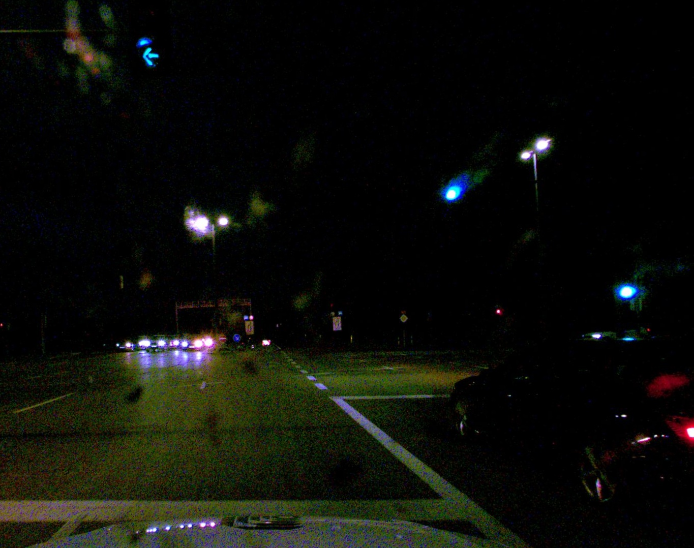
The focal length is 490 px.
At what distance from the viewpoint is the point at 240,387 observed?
1391 centimetres

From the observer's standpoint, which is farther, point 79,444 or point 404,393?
point 404,393

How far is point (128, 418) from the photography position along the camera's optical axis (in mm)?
8483

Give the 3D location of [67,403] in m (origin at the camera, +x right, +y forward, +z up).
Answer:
(-6.43, 10.32, -2.95)

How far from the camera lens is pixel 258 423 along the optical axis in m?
8.09

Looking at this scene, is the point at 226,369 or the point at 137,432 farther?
the point at 226,369

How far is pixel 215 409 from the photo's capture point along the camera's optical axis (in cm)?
955

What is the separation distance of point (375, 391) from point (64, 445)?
323 inches

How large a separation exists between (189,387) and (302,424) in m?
7.14

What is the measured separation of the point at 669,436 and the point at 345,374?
14.8 meters

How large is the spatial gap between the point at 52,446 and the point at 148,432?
4.84 ft

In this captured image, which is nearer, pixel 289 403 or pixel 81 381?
pixel 289 403

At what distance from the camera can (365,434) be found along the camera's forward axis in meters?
7.31

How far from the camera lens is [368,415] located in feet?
29.6

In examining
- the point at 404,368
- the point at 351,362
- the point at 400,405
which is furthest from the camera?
the point at 351,362

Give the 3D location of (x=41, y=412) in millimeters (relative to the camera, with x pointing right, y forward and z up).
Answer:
(-6222, 9021, -2772)

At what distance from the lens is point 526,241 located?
59871 millimetres

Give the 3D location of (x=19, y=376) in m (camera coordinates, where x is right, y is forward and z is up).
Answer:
(-13.67, 18.40, -4.18)

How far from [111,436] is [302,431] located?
299 centimetres

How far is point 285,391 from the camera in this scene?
42.1ft

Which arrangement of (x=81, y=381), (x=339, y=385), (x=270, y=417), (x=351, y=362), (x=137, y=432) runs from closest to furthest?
(x=137, y=432) < (x=270, y=417) < (x=339, y=385) < (x=81, y=381) < (x=351, y=362)

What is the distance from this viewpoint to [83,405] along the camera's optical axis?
993cm

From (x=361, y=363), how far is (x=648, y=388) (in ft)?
66.9
